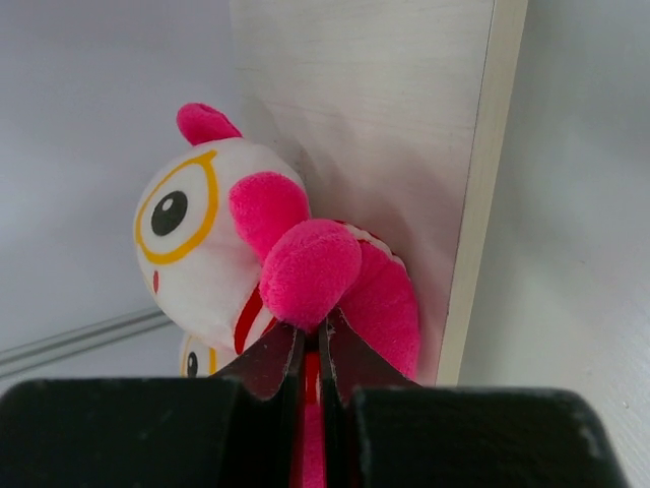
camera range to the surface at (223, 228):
0.159 metres
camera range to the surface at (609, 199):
0.152 metres
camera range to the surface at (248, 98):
0.273 metres
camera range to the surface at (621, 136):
0.145 metres
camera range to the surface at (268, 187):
0.143 metres
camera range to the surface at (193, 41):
0.343 metres
